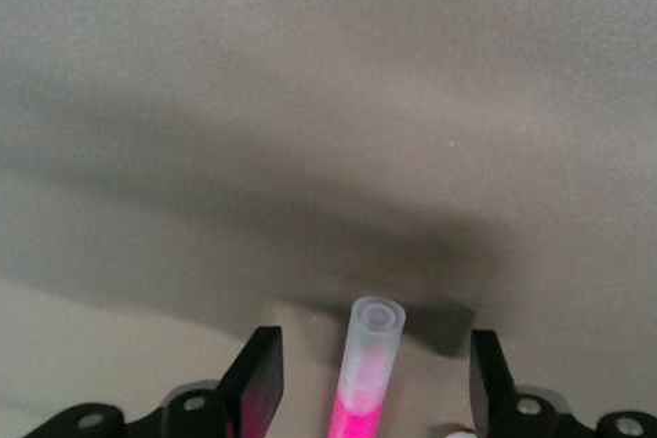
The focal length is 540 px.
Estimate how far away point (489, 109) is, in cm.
12.5
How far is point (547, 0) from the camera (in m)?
0.112
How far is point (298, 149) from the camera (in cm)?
13.4
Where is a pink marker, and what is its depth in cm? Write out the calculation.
Location: (356, 417)
Edges: (335, 395), (382, 405)
Size in the image = sqrt((382 - 335)^2 + (405 - 395)^2) = 48 px
Real size: about 1.5 cm
Distance from the camera = focal length * real size / size in the image = 540 * 1.5 / 48 = 16.9 cm
